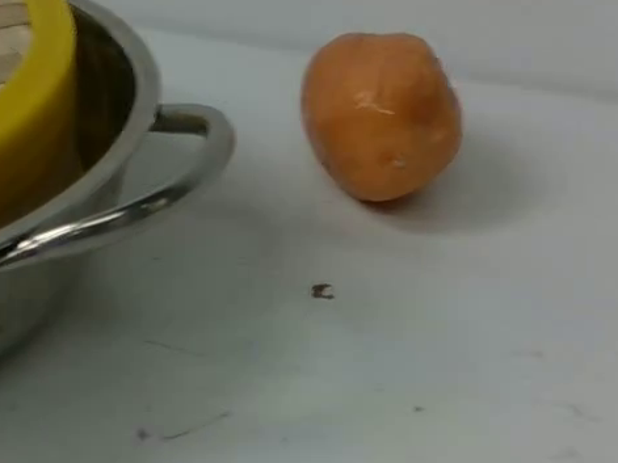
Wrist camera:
[INFO] proximity winner pixel (x=162, y=29) vs pixel (x=238, y=147): pixel (x=238, y=147)
[INFO] camera-to-pixel (x=323, y=9) distance: 0.56 metres
[INFO] pixel (x=231, y=41) z distance from camera: 0.58 metres
[INFO] range to pixel (x=53, y=342): 0.38 metres
[INFO] pixel (x=368, y=244)/pixel (x=249, y=87) farther from lens: pixel (x=249, y=87)
[INFO] distance from pixel (x=368, y=244) to pixel (x=323, y=9): 0.17 metres
